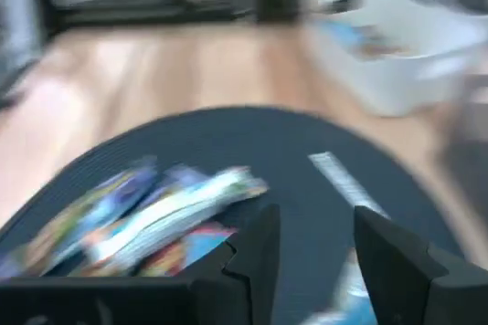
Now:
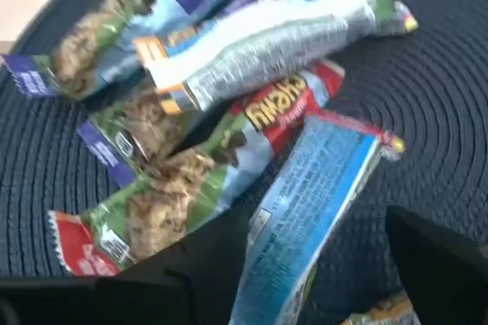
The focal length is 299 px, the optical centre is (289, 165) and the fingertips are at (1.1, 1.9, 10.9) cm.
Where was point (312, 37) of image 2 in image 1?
[194, 213]
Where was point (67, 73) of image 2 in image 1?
[33, 261]
